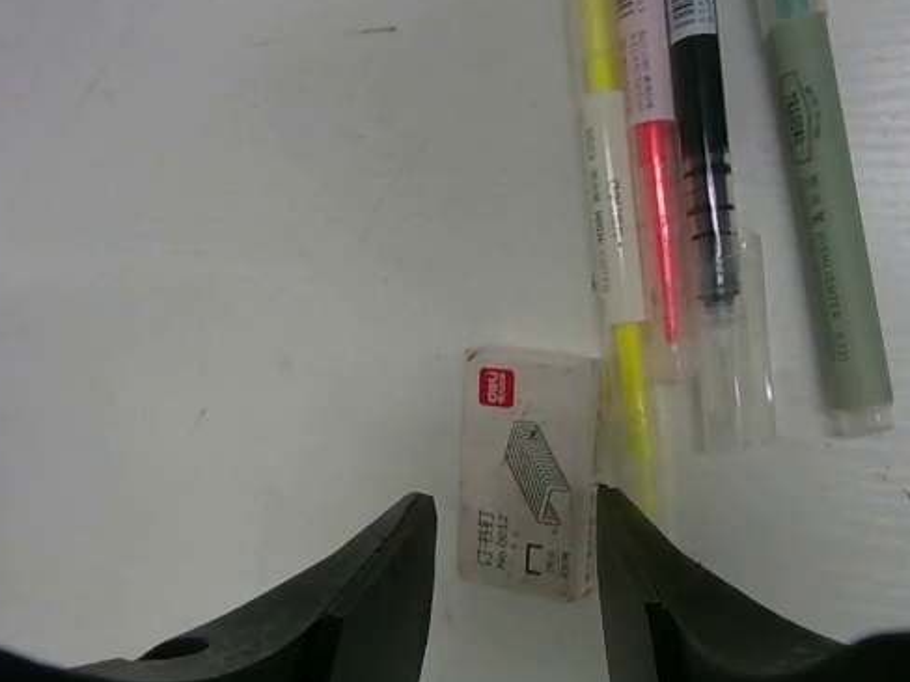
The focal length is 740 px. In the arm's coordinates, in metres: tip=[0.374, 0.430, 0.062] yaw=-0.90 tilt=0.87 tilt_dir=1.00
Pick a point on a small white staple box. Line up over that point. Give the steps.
Small white staple box: pixel (528, 500)
Spot straight below the gripper: (539, 494)
Error right in the picture ≈ -0.003 m
Error up in the picture ≈ -0.001 m
Picture right, in the arm's axes = (cos(yaw), sin(yaw)) = (cos(-0.90), sin(-0.90)) = (0.622, -0.783)
Picture up, in the arm's axes = (-sin(yaw), cos(yaw)) = (0.783, 0.622)
Move = error right * picture right + error up * picture up = -0.003 * (0.622, -0.783) + (-0.001) * (0.783, 0.622) = (-0.003, 0.002) m
New position = tip + move = (0.374, 0.430) + (-0.003, 0.002) = (0.371, 0.432) m
Distance to move = sqrt((-0.003)^2 + 0.002^2) = 0.004 m
Already lined up (within 0.02 m)? 0.004 < 0.02, so yes
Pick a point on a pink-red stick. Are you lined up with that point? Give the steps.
Pink-red stick: pixel (649, 146)
Spot straight below the gripper: (539, 494)
Error right in the picture ≈ 0.023 m
Error up in the picture ≈ 0.074 m
Picture right, in the arm's axes = (cos(yaw), sin(yaw)) = (cos(-0.90), sin(-0.90)) = (0.622, -0.783)
Picture up, in the arm's axes = (-sin(yaw), cos(yaw)) = (0.783, 0.622)
Move = error right * picture right + error up * picture up = 0.023 * (0.622, -0.783) + 0.074 * (0.783, 0.622) = (0.072, 0.028) m
New position = tip + move = (0.374, 0.430) + (0.072, 0.028) = (0.446, 0.458) m
Distance to move = sqrt(0.072^2 + 0.028^2) = 0.077 m
Lined up (within 0.02 m)? 0.077 >= 0.02, so no
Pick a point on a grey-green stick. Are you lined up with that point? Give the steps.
Grey-green stick: pixel (817, 183)
Spot straight below the gripper: (539, 494)
Error right in the picture ≈ 0.056 m
Error up in the picture ≈ 0.063 m
Picture right, in the arm's axes = (cos(yaw), sin(yaw)) = (cos(-0.90), sin(-0.90)) = (0.622, -0.783)
Picture up, in the arm's axes = (-sin(yaw), cos(yaw)) = (0.783, 0.622)
Move = error right * picture right + error up * picture up = 0.056 * (0.622, -0.783) + 0.063 * (0.783, 0.622) = (0.084, -0.005) m
New position = tip + move = (0.374, 0.430) + (0.084, -0.005) = (0.458, 0.425) m
Distance to move = sqrt(0.084^2 + (-0.005)^2) = 0.084 m
Lined up (within 0.02 m)? 0.084 >= 0.02, so no
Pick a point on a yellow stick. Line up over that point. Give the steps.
Yellow stick: pixel (606, 204)
Spot straight below the gripper: (539, 494)
Error right in the picture ≈ 0.013 m
Error up in the picture ≈ 0.063 m
Picture right, in the arm's axes = (cos(yaw), sin(yaw)) = (cos(-0.90), sin(-0.90)) = (0.622, -0.783)
Picture up, in the arm's axes = (-sin(yaw), cos(yaw)) = (0.783, 0.622)
Move = error right * picture right + error up * picture up = 0.013 * (0.622, -0.783) + 0.063 * (0.783, 0.622) = (0.057, 0.029) m
New position = tip + move = (0.374, 0.430) + (0.057, 0.029) = (0.431, 0.459) m
Distance to move = sqrt(0.057^2 + 0.029^2) = 0.064 m
Already lined up (within 0.02 m)? 0.064 >= 0.02, so no
